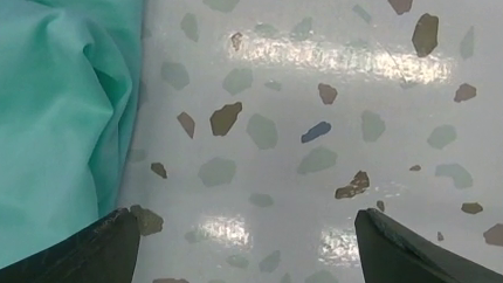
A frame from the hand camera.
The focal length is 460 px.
The teal fabric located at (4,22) lies to the gripper's left.
The range from the camera to the teal fabric is 0.191 meters.
